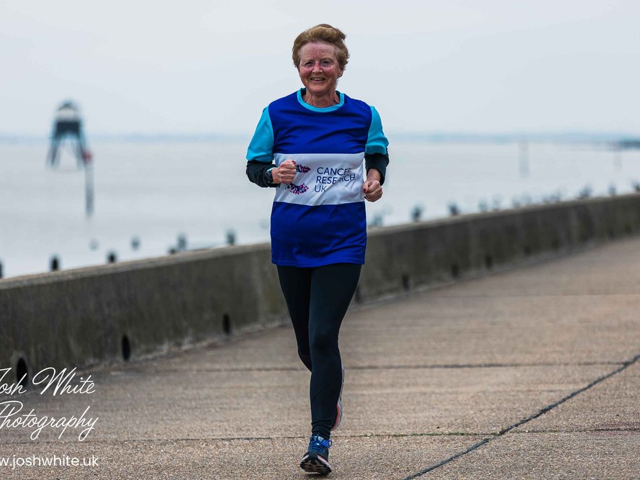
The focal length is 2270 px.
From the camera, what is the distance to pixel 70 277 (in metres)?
15.5

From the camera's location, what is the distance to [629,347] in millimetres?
16424

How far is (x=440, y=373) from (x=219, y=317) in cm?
379

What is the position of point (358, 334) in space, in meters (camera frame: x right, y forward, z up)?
(0.32, 18.76, -0.78)

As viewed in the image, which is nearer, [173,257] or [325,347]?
[325,347]

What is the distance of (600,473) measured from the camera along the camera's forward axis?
375 inches

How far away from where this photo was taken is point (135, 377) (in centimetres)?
1525

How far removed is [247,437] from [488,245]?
57.1 feet

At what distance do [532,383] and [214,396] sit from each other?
1.98m

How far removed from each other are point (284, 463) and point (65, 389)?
421 centimetres

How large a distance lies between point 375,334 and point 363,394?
191 inches

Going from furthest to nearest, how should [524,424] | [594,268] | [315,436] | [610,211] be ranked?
[610,211], [594,268], [524,424], [315,436]

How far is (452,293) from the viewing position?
24.2 m

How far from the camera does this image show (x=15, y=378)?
14.2 m

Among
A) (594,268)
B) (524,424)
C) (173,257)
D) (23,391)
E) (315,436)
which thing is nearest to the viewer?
(315,436)

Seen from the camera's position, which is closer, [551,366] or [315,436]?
[315,436]

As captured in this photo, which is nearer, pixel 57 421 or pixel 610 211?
pixel 57 421

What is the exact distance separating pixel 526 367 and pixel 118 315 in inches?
118

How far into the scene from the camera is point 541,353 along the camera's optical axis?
1633 cm

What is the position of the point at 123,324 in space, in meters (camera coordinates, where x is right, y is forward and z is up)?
(-1.41, 16.31, -0.61)

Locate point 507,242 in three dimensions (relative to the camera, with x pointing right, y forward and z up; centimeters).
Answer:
(247, 2987, -3)

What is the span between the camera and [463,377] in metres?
14.7

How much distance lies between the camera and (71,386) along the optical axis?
14.5 metres
